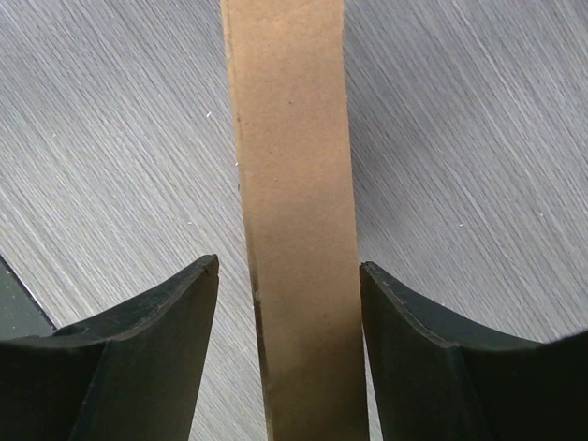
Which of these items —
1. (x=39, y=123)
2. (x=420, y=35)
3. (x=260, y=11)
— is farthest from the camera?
(x=39, y=123)

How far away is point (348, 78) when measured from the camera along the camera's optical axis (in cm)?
21.9

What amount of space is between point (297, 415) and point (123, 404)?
0.05 m

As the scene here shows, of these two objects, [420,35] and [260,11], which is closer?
[260,11]

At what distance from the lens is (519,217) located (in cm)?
22.5

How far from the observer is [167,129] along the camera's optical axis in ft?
0.75

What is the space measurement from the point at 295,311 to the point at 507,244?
187 mm

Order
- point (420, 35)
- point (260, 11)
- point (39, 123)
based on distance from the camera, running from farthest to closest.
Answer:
point (39, 123) → point (420, 35) → point (260, 11)

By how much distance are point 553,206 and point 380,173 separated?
0.355 ft

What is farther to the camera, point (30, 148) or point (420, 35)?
point (30, 148)

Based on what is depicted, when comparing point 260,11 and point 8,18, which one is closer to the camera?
point 260,11

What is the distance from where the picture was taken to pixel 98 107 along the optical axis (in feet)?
0.75

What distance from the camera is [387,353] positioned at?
4.13 inches

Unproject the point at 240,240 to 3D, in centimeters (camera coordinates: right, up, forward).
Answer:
(-3.5, -1.3, 23.7)

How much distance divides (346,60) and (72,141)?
0.18 metres

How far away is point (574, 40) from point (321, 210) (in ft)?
0.71

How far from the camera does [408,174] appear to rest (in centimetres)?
22.5

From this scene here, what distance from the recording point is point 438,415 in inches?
2.75

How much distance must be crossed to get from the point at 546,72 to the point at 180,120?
0.723ft

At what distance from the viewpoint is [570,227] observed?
0.23m

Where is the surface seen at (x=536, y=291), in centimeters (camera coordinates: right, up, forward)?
(15.5, -4.5, 23.2)

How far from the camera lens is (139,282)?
0.25m

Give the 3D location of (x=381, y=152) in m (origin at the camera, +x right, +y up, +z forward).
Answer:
(0.054, 0.042, 0.224)
